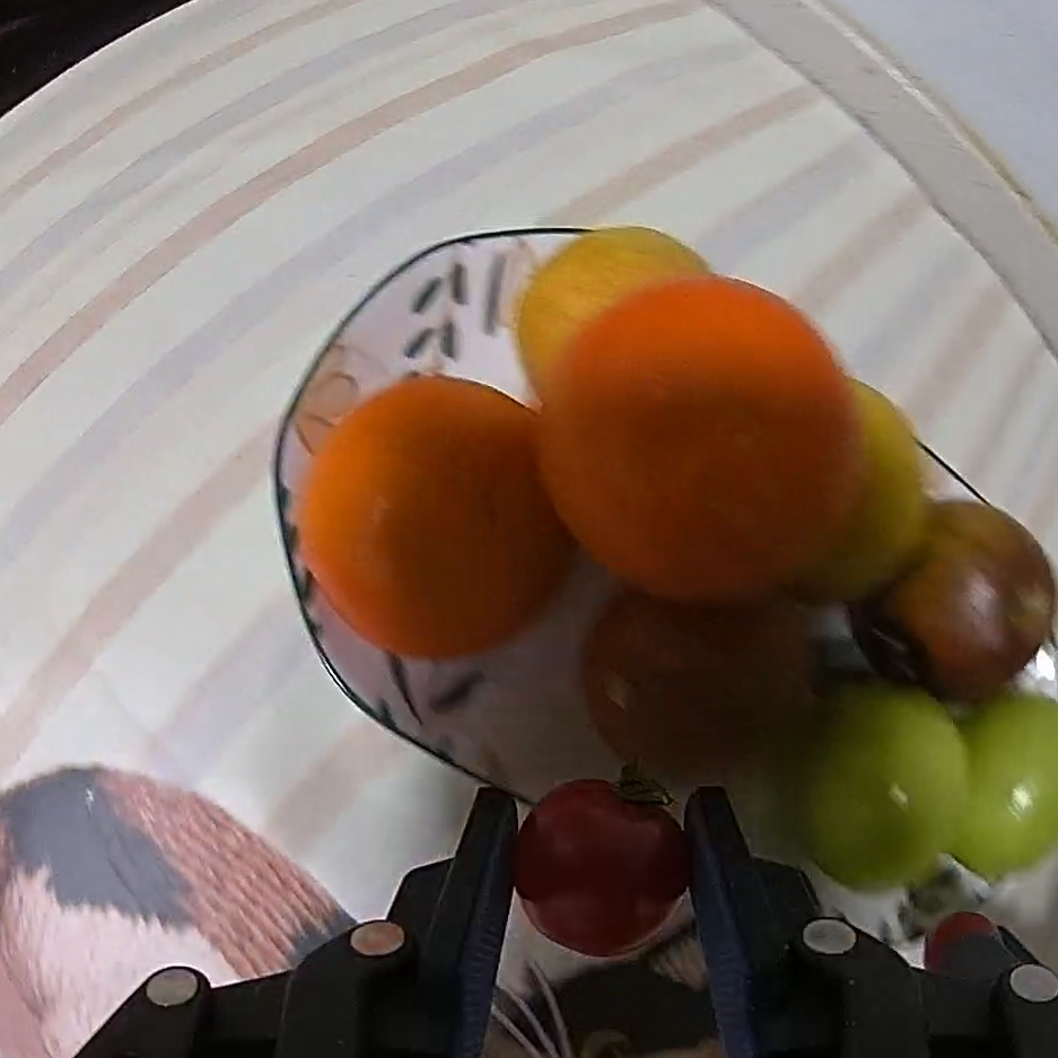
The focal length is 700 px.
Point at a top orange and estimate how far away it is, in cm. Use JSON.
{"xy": [700, 436], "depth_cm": 10.8}
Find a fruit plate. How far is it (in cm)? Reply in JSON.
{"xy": [506, 716], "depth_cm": 17.2}
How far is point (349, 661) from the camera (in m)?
0.149
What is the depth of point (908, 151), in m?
0.268
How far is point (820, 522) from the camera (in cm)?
11.7
